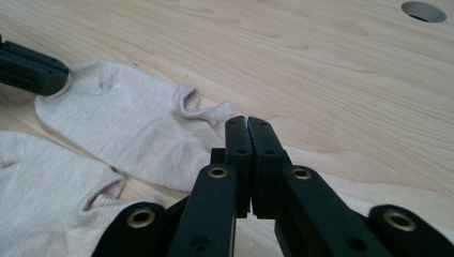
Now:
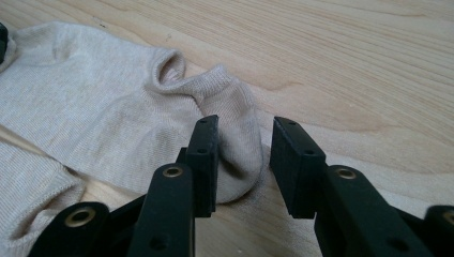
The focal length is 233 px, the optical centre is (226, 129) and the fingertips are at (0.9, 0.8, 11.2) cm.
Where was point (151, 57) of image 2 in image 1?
[174, 91]
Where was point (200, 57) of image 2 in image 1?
[210, 92]
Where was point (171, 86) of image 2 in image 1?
[195, 113]
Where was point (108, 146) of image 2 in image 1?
[146, 154]
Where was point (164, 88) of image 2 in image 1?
[190, 114]
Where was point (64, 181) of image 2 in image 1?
[111, 177]
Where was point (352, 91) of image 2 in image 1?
[320, 124]
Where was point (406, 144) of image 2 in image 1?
[355, 162]
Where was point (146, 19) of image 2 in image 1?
[168, 61]
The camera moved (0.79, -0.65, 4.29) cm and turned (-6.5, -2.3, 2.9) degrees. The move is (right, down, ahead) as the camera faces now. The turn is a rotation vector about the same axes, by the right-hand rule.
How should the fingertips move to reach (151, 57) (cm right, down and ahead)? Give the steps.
In image 1: (174, 91)
Lens distortion: small
Without the rotation = (174, 91) rotated by (6.5, 2.3, -2.9) degrees = (180, 66)
Shift in x = 180 − 151 = 29 px
Pixels from centre = 180 − 226 = -46 px
Depth = (focal length × move right − pixels from centre × move ahead) ÷ shift = (233 × 0.79 − (-46) × 4.29) ÷ 29 = (184.07 − (-197.34)) ÷ 29 = 381.41 ÷ 29 = 13.2 cm
Right of the camera = (x − centre x) × depth ÷ focal length = (151 − 226) × 13.2 ÷ 233 = -4.2 cm
Down from the camera = (y − centre y) × depth ÷ focal length = (57 − 129) × 13.2 ÷ 233 = -4.1 cm
From the fingertips = (right, down, depth) − fingertips = (-4.2, -4.1, 13.2) − (0.9, 0.8, 11.2) = (-5.1, -4.9, 2.0) cm
If I closed now, would that point be between the fingertips? no
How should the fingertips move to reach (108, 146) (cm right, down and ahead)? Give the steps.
In image 1: (146, 154)
Lens distortion: small
Without the rotation = (146, 154) rotated by (6.5, 2.3, -2.9) degrees = (157, 131)
Shift in x = 157 − 108 = 49 px
Pixels from centre = 157 − 226 = -69 px
Depth = (focal length × move right − pixels from centre × move ahead) ÷ shift = (233 × 0.79 − (-69) × 4.29) ÷ 49 = (184.07 − (-296.01)) ÷ 49 = 480.08 ÷ 49 = 9.8 cm
Right of the camera = (x − centre x) × depth ÷ focal length = (108 − 226) × 9.8 ÷ 233 = -5.0 cm
Down from the camera = (y − centre y) × depth ÷ focal length = (146 − 129) × 9.8 ÷ 233 = 0.7 cm
From the fingertips = (right, down, depth) − fingertips = (-5.0, 0.7, 9.8) − (0.9, 0.8, 11.2) = (-5.9, -0.1, -1.4) cm
If I closed now, would that point be between the fingertips? no
